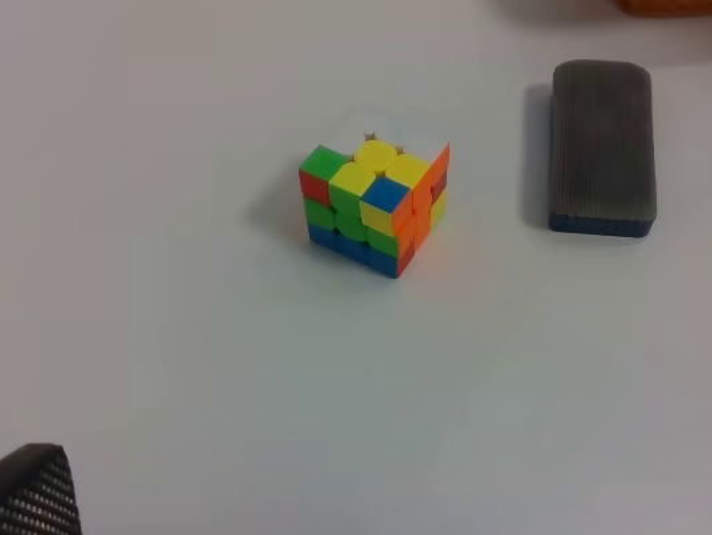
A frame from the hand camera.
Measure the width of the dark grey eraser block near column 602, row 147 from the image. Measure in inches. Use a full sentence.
Edge to edge, the dark grey eraser block near column 602, row 147 spans 1.5 in.
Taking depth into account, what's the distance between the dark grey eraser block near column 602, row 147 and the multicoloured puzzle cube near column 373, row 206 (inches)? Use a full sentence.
The distance from the dark grey eraser block near column 602, row 147 to the multicoloured puzzle cube near column 373, row 206 is 4.1 in.
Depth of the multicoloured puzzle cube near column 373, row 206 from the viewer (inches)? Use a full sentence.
From where the picture was taken, the multicoloured puzzle cube near column 373, row 206 is about 10.6 in away.
